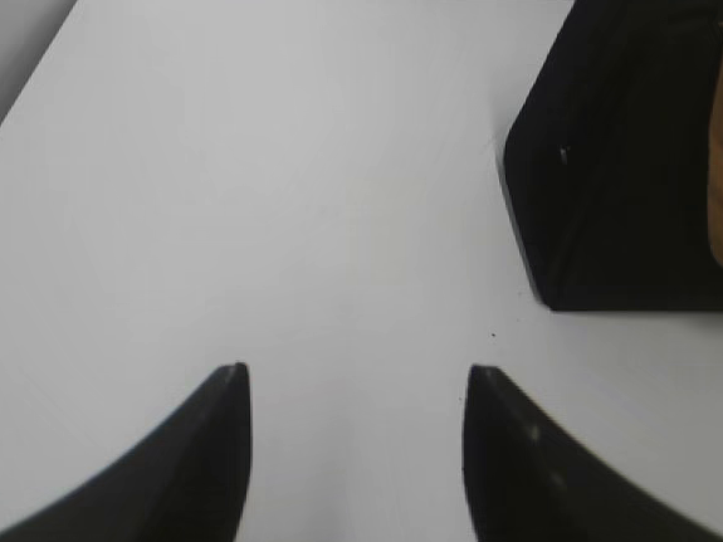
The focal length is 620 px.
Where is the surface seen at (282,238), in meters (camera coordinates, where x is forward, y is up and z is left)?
(0.456, 0.024, 0.059)

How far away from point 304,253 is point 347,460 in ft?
0.511

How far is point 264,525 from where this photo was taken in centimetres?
33.1

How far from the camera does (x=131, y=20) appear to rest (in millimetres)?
637

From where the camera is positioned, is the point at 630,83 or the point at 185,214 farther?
the point at 185,214

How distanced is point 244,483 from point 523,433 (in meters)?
0.052

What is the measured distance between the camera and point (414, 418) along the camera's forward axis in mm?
374

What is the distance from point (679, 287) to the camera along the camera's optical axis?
410 millimetres

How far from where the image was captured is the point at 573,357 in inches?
15.97

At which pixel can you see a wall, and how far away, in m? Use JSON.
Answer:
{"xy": [5, 89], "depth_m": 0.559}

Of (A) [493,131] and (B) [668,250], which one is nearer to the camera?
(B) [668,250]

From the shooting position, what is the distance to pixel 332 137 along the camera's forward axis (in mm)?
532

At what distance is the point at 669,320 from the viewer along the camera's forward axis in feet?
1.403

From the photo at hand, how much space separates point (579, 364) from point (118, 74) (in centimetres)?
47.3

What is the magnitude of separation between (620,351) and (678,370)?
0.035 m

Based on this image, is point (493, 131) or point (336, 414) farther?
point (493, 131)

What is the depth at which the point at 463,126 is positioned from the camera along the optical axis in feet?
1.806

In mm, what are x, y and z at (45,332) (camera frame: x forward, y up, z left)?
(395, -39, 201)
